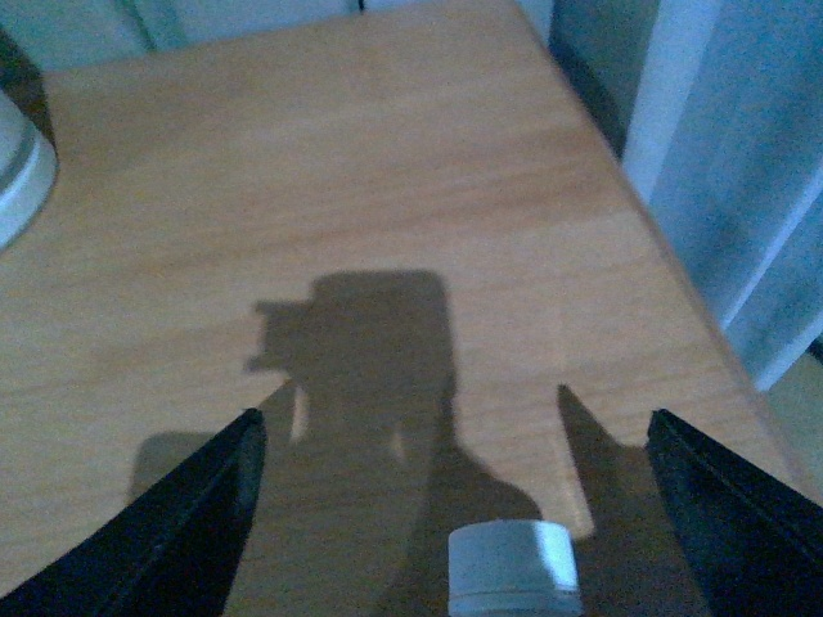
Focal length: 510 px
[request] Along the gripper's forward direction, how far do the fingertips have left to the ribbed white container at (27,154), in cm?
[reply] around 16.1 cm
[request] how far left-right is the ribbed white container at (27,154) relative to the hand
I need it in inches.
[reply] left 7.3 in
